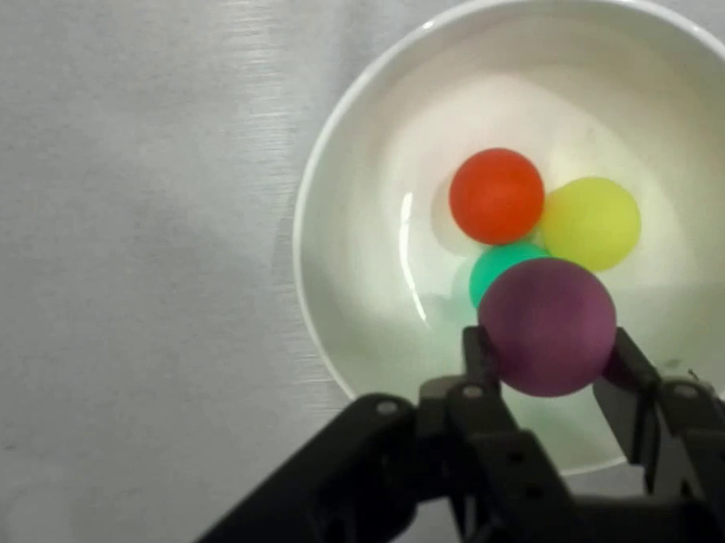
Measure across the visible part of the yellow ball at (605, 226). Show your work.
Actual size ≈ 4.0 cm
Opposite edges: (545, 204), (638, 239)
Size in the image = √((638 − 545)² + (239 − 204)²) = 99 px
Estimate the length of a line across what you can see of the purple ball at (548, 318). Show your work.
Actual size ≈ 3.8 cm
Opposite edges: (526, 261), (576, 389)
Size in the image = √((576 − 526)² + (389 − 261)²) = 137 px
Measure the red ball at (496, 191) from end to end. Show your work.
Actual size ≈ 3.8 cm
Opposite edges: (496, 148), (496, 244)
Size in the image = 244 − 148 = 96 px
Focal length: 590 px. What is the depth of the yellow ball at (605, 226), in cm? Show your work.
Depth = focal length × actual size ÷ size in the image = 590 × 4.0 ÷ 99 = 23.8 cm
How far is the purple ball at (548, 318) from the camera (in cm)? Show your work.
Depth = focal length × actual size ÷ size in the image = 590 × 3.8 ÷ 137 = 16.4 cm
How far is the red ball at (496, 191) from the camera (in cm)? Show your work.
Depth = focal length × actual size ÷ size in the image = 590 × 3.8 ÷ 96 = 23.4 cm
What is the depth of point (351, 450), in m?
0.106
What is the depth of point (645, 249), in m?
0.263
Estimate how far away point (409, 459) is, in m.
0.117
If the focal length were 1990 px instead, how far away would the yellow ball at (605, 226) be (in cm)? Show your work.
Depth = focal length × actual size ÷ size in the image = 1990 × 4.0 ÷ 99 = 80.4 cm
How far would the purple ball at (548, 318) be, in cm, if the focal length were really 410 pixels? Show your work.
Depth = focal length × actual size ÷ size in the image = 410 × 3.8 ÷ 137 = 11.4 cm
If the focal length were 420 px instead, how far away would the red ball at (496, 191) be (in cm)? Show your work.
Depth = focal length × actual size ÷ size in the image = 420 × 3.8 ÷ 96 = 16.6 cm
